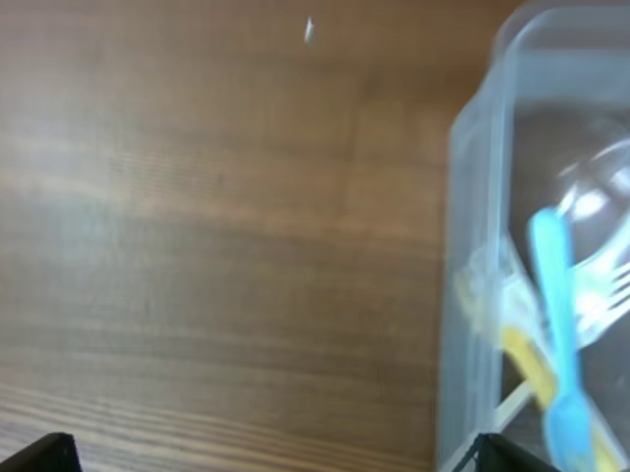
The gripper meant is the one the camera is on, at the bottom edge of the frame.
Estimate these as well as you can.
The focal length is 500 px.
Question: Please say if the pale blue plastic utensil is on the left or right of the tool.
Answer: right

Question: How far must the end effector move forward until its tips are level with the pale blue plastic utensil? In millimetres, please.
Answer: ~156 millimetres

